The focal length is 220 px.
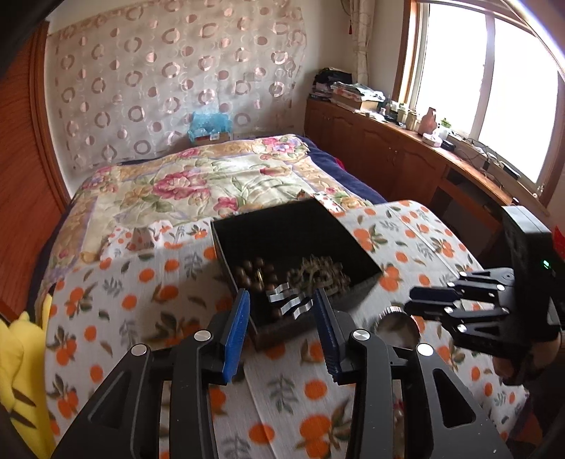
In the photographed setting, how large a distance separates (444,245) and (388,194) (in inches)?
48.99

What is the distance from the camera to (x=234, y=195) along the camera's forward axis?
841 millimetres

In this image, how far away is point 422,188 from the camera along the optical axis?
113.3 centimetres

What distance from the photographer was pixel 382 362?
0.059 meters

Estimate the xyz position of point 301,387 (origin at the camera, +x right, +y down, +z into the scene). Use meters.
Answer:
(0.017, 0.128, 0.157)

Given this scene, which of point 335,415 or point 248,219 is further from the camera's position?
point 248,219

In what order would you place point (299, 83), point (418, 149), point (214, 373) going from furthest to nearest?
point (299, 83) → point (418, 149) → point (214, 373)

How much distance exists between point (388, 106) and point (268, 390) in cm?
199.0

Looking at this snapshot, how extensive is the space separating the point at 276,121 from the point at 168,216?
1.592 metres

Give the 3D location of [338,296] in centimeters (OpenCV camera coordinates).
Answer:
(4.5, 4.4, 16.4)

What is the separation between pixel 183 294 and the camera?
0.211m

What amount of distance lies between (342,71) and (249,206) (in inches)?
70.58

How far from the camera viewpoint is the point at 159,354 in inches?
2.65

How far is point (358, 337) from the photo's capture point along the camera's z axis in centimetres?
7.3

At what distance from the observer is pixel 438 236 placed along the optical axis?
324 mm

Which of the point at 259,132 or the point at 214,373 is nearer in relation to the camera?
the point at 214,373

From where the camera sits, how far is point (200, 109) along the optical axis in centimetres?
154.5
